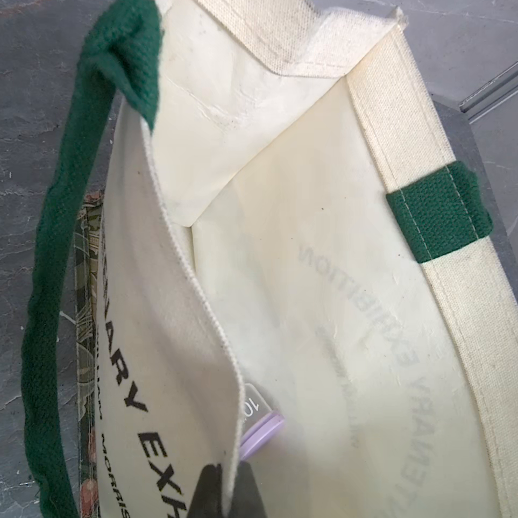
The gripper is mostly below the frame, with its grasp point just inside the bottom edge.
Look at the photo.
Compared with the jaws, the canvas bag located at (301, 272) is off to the right.
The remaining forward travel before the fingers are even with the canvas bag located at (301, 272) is 16 cm.
